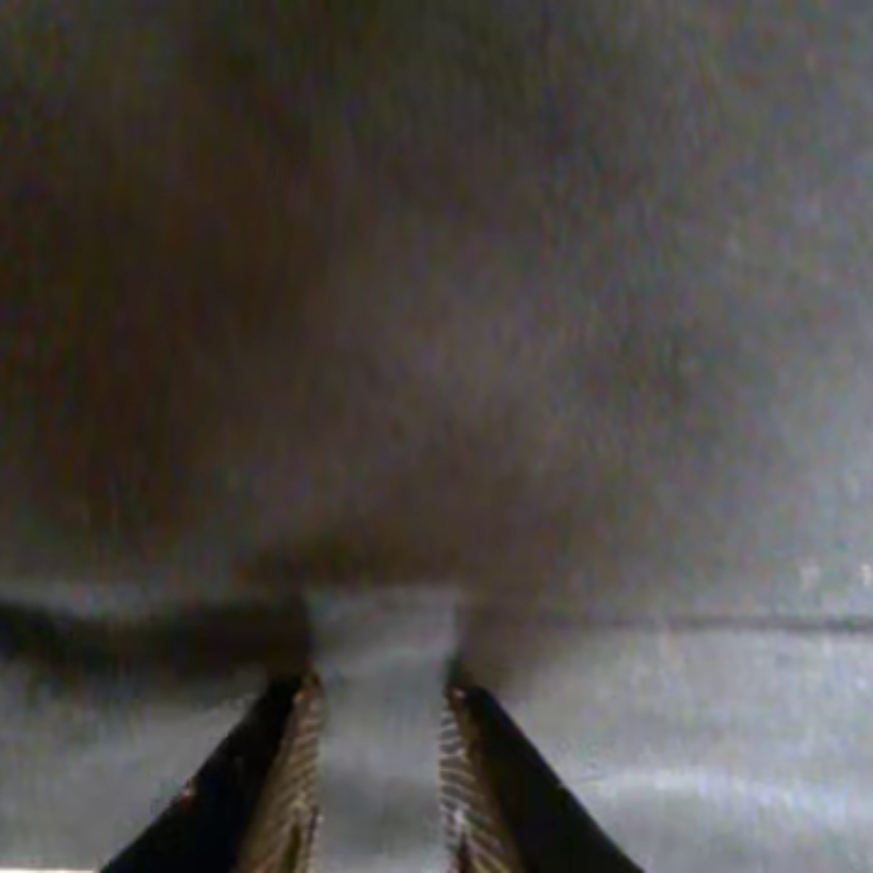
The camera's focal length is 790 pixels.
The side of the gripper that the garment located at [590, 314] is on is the right.
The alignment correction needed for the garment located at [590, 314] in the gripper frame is 0.023 m right and 0.047 m up.
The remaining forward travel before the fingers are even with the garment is 0.010 m.
